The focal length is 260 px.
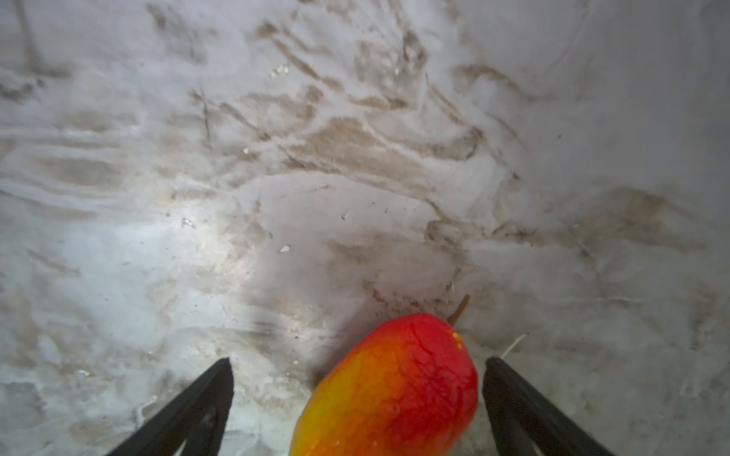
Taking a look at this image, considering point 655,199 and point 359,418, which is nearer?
point 359,418

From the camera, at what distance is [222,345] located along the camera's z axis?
108 millimetres

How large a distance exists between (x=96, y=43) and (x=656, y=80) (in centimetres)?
19.4

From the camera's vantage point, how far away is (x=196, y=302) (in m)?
0.103

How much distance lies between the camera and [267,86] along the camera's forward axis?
0.284ft

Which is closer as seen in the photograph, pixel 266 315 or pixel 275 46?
pixel 275 46

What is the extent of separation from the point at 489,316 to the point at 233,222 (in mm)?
114

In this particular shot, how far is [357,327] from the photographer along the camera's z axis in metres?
0.110

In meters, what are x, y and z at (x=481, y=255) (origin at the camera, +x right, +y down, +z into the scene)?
(0.051, 0.012, 0.106)

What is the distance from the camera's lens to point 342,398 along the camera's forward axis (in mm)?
88

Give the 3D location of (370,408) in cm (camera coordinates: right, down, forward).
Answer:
(0.3, 5.5, 8.2)

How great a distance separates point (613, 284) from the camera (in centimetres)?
11.4

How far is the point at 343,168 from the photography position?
0.094m

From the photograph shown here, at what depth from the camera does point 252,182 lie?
0.307ft

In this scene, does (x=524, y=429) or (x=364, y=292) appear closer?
(x=524, y=429)

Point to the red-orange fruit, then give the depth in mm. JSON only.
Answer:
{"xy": [394, 394], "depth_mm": 81}

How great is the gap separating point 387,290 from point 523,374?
81mm

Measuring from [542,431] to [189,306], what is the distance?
12.3 cm
